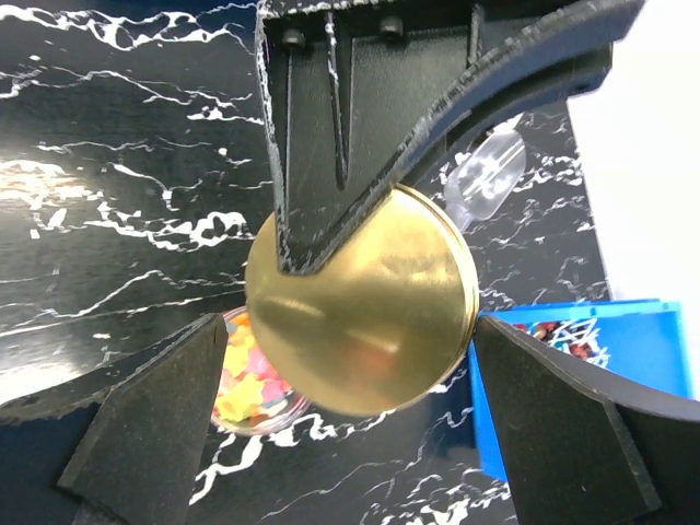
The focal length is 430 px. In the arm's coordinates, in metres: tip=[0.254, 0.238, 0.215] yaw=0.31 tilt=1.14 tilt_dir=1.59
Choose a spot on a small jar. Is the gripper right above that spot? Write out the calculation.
Small jar: pixel (256, 404)
Going straight down, the gripper lands at: (349, 322)
Gap right in the image ≈ 0.026 m, ignoring height (the point only appears left of the landing spot because of the viewpoint)
Gap up in the image ≈ -0.045 m
Image right, in the arm's axes = (cos(yaw), sin(yaw)) = (cos(0.31), sin(0.31)) = (0.952, 0.305)
Image up, in the arm's axes = (-sin(yaw), cos(yaw)) = (-0.305, 0.952)
Move = gap right · image right + gap up · image up = 0.026 · (0.952, 0.305) + (-0.045) · (-0.305, 0.952) = (0.038, -0.035) m
New position = tip + move = (0.254, 0.238) + (0.038, -0.035) = (0.292, 0.203) m
Distance to move = √(0.038² + (-0.035)²) = 0.052 m
Lined up (within 0.02 m)? 0.052 ≥ 0.02, so no
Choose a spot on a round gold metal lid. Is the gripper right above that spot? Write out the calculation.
Round gold metal lid: pixel (363, 334)
Going straight down, the gripper lands at: (349, 322)
Gap right in the image ≈ 0.002 m
Gap up in the image ≈ -0.004 m
Image right, in the arm's axes = (cos(yaw), sin(yaw)) = (cos(0.31), sin(0.31)) = (0.952, 0.305)
Image up, in the arm's axes = (-sin(yaw), cos(yaw)) = (-0.305, 0.952)
Move = gap right · image right + gap up · image up = 0.002 · (0.952, 0.305) + (-0.004) · (-0.305, 0.952) = (0.003, -0.003) m
New position = tip + move = (0.254, 0.238) + (0.003, -0.003) = (0.257, 0.235) m
Distance to move = √(0.003² + (-0.003)²) = 0.004 m
Lined up (within 0.02 m)? 0.004 < 0.02, so yes
